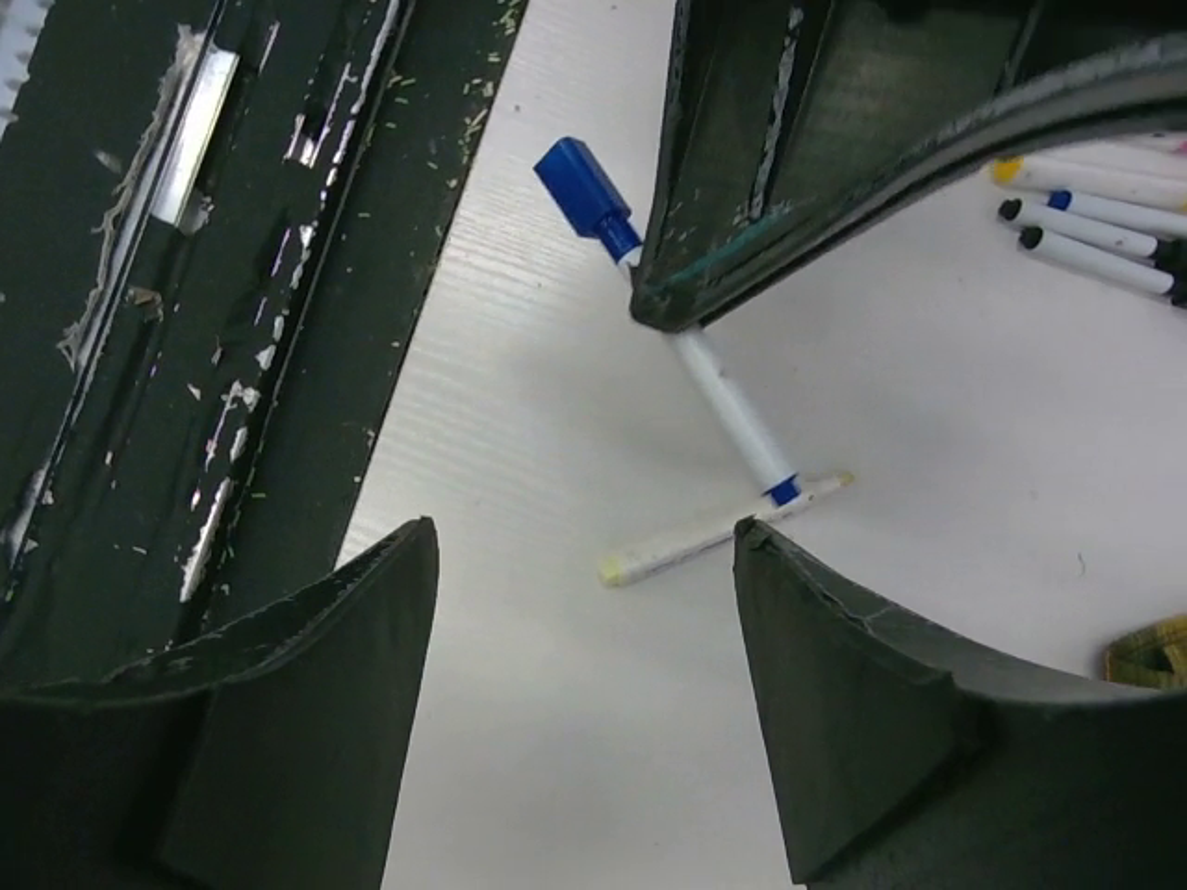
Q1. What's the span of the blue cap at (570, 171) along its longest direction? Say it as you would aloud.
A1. Three centimetres.

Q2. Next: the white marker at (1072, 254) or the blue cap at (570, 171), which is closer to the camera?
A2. The blue cap.

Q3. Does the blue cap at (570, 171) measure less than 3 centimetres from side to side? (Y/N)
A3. Y.

